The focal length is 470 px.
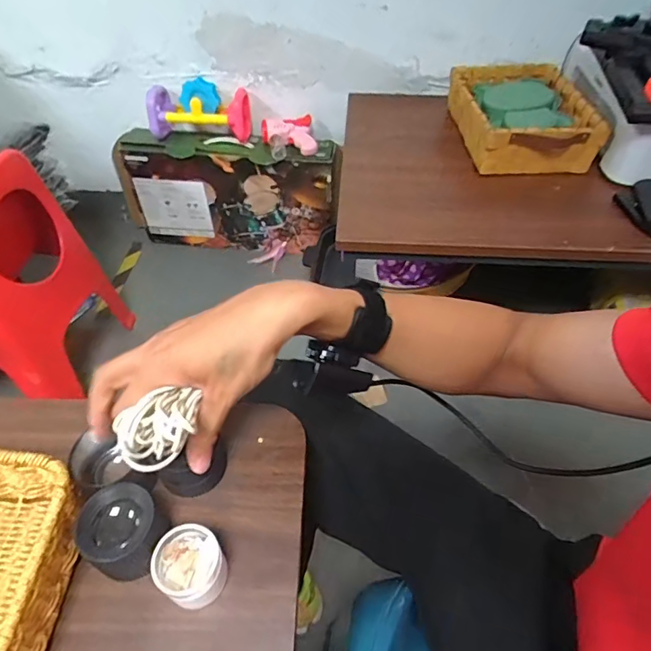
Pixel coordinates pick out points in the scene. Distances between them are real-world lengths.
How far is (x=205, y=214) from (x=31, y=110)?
0.55 meters

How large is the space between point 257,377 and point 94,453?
0.15 meters

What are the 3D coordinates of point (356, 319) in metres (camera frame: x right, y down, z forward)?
(0.024, -0.004, 0.361)

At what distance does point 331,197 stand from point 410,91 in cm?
34.3

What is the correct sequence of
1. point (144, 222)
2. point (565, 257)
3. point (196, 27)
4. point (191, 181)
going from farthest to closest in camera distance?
point (144, 222) → point (191, 181) → point (196, 27) → point (565, 257)

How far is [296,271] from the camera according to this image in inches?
57.87

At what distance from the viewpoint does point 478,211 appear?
35.44 inches

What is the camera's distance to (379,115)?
117.6cm

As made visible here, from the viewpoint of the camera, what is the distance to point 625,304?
1119 mm

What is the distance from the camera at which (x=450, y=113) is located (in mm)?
1112

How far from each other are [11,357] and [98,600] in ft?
2.68

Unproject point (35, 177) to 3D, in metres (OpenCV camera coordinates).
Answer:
(-0.571, -0.291, 0.934)

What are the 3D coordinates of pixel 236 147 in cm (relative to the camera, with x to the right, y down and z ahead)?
(-23.6, -47.4, 126.4)

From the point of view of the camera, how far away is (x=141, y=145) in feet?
4.20

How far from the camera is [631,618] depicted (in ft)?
1.02

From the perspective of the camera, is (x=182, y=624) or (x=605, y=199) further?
(x=605, y=199)

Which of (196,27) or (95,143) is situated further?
(95,143)

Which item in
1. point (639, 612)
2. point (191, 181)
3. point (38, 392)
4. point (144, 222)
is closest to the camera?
point (639, 612)

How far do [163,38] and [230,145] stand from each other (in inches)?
11.35

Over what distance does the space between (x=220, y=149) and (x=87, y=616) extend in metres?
1.17

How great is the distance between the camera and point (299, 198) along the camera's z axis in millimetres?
1353

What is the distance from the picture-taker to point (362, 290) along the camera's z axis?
369 mm
